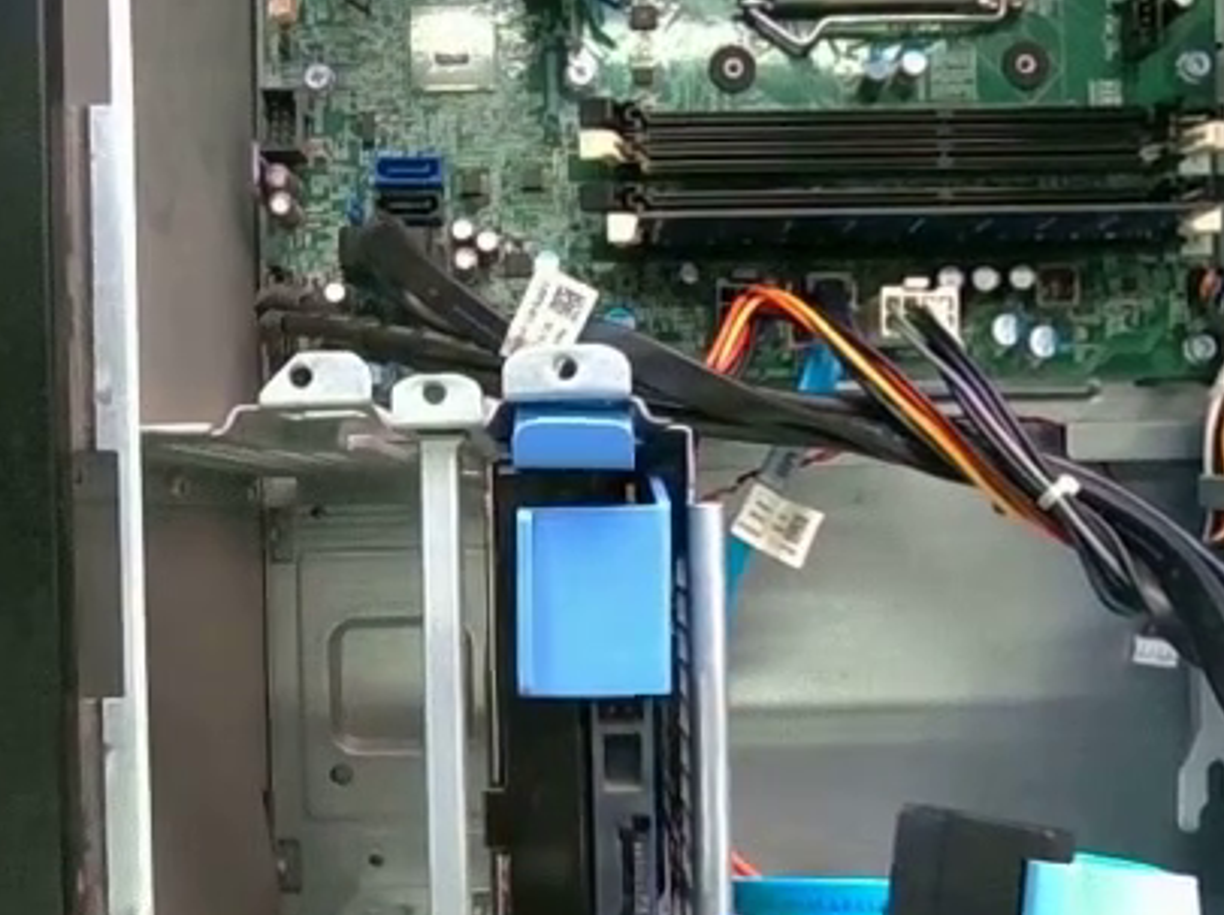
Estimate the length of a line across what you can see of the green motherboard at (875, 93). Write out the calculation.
Physical size ≈ 24.2 cm
Edge pixels: (261, 93), (1216, 93)
Apparent size = 1216 - 261 = 955 px
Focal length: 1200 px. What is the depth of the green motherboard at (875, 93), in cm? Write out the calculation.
Depth = focal length * physical size / apparent size = 1200 * 24.2 / 955 = 30.4 cm
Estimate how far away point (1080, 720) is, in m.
0.324
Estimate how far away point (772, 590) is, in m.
0.322
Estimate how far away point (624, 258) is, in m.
0.303
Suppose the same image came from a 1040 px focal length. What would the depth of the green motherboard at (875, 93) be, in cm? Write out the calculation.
Depth = focal length * physical size / apparent size = 1040 * 24.2 / 955 = 26.4 cm
